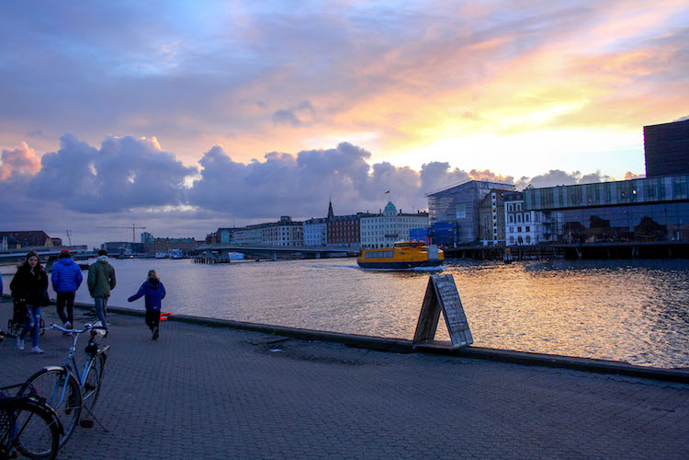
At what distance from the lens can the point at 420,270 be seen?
2899 inches

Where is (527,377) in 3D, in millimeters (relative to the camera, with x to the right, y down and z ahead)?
(2987, 2403, 8336)

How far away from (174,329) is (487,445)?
11408mm

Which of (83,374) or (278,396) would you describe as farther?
(278,396)

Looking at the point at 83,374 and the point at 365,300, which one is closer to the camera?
the point at 83,374

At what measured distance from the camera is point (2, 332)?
8.98 meters

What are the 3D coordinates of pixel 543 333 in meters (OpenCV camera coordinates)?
(7.41, 3.85, 19.06)

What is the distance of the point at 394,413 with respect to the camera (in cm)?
668

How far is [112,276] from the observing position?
1378cm

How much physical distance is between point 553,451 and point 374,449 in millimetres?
1865

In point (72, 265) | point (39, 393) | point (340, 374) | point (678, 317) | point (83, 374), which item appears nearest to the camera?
point (39, 393)

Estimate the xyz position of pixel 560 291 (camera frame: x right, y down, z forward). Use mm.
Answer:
(15242, 4304, 36031)

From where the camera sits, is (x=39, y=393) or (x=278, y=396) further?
(x=278, y=396)

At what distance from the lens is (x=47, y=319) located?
17.8 metres

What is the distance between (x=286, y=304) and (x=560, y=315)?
1659cm

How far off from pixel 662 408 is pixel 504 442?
265 centimetres

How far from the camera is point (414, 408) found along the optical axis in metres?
6.86

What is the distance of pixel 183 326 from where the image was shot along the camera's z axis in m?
15.6

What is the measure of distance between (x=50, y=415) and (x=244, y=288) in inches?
1777

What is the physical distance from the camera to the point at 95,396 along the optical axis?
6.21 meters

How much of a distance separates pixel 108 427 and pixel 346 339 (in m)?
6.52

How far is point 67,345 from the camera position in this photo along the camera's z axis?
1180 centimetres

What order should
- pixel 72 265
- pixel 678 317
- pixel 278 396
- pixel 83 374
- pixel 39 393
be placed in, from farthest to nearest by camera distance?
pixel 678 317, pixel 72 265, pixel 278 396, pixel 83 374, pixel 39 393
